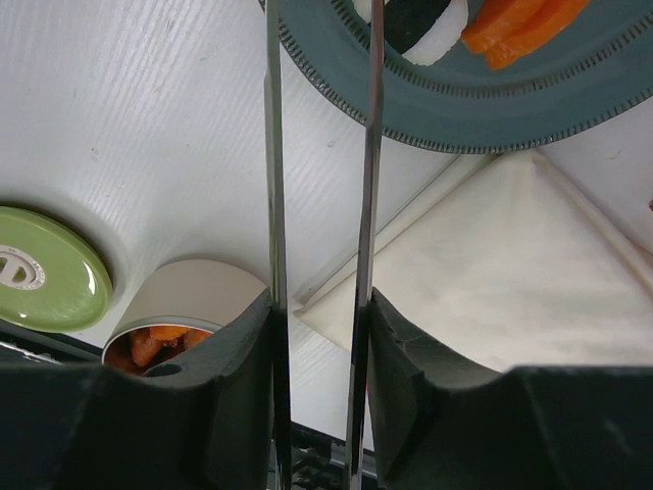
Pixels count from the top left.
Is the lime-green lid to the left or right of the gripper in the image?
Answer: Left
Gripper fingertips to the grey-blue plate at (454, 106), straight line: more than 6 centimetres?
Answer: Yes
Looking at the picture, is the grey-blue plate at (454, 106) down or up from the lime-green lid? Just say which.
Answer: Up
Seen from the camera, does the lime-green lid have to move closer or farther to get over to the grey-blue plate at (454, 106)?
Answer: Closer
